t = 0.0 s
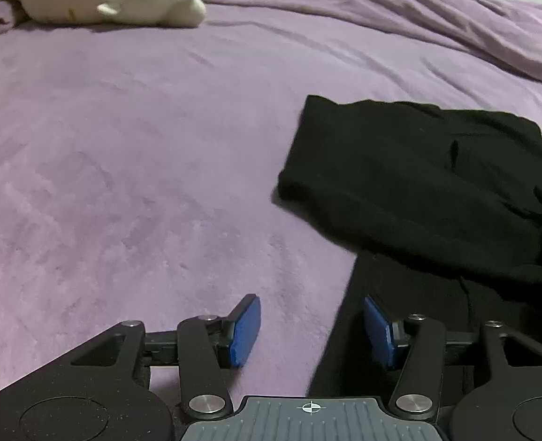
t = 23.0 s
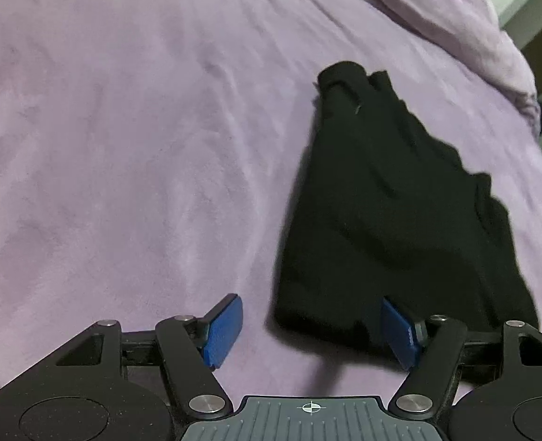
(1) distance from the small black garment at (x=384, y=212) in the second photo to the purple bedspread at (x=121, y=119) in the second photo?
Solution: Approx. 7.0 in
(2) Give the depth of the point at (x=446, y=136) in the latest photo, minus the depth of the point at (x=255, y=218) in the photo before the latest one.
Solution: 7.7 in
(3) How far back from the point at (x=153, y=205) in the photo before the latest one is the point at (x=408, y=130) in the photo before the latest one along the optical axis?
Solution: Approx. 3.0 in
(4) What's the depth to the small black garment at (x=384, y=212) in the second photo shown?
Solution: Approx. 8.3 in
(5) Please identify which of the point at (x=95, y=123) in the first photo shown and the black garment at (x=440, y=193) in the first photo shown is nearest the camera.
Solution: The black garment at (x=440, y=193) in the first photo shown
